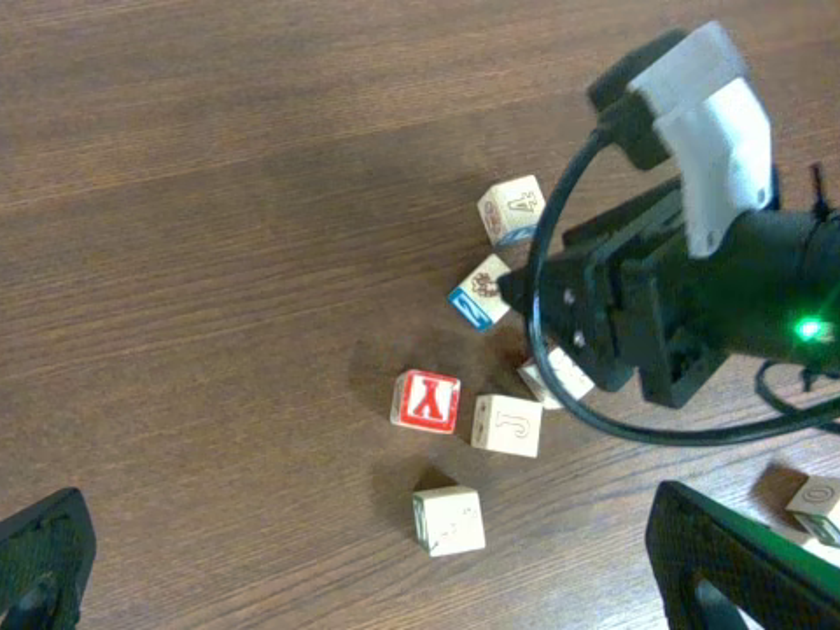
The lateral move that lines the hand up with the red-faced cube at pixel x=426, y=394 is 2.8 centimetres right.
Only counting the approach direction, the red-faced cube at pixel x=426, y=394 is forward of the fingertip plane by 19.1 centimetres.
